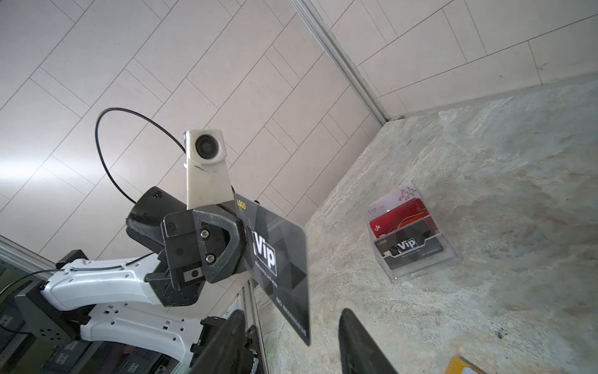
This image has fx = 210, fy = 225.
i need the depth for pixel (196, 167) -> About 21.0 centimeters
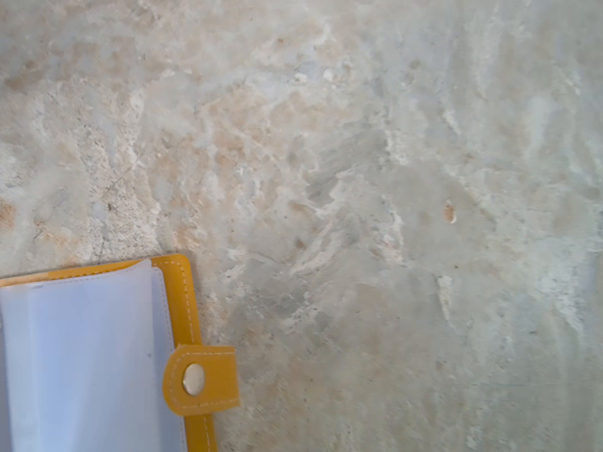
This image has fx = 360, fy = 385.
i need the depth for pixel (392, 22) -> About 24.3 centimeters
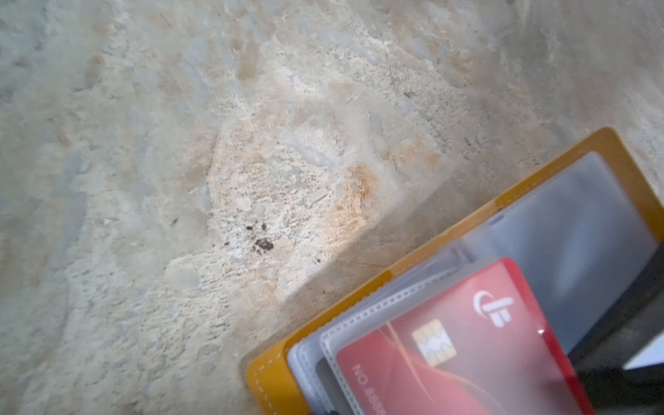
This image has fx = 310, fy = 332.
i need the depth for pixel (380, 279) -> About 10.9 centimeters
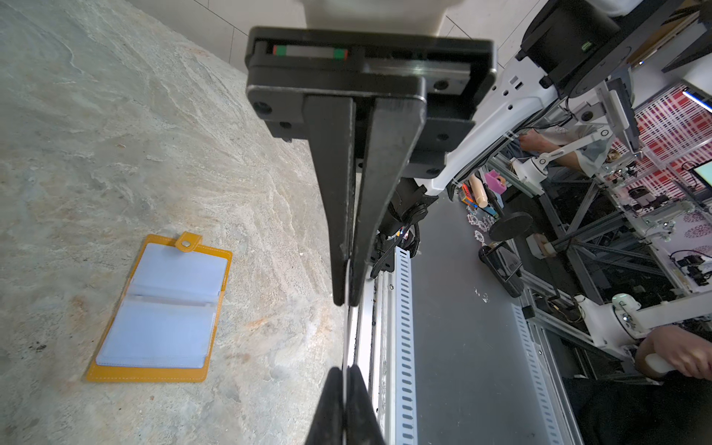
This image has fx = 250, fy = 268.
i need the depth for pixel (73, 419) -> About 22.6 centimeters
